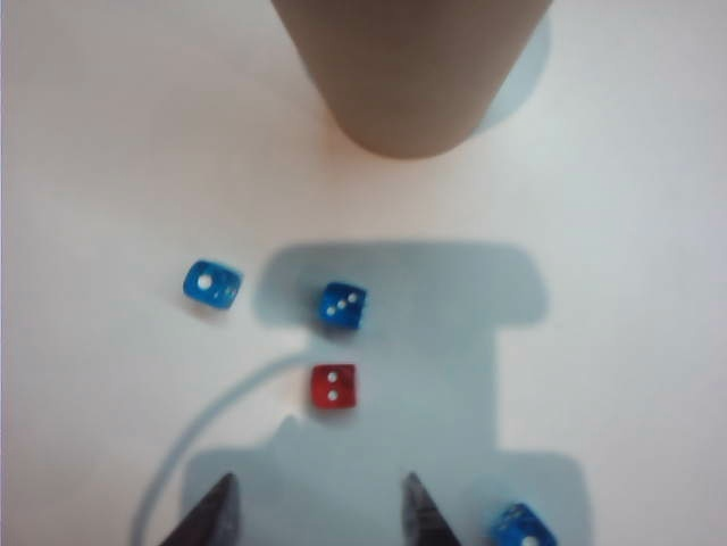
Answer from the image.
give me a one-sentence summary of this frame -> A wrist or gripper camera looks down at a pale surface with a few small blue and red dice, a tan tapered cup-like object at the top, and dark gripper tips at the bottom edge.
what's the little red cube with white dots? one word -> Die
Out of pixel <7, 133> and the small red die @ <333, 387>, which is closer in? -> small red die @ <333, 387>
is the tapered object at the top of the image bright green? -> No, it's tan/brownish.
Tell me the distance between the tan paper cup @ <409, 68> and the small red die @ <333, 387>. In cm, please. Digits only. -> 8
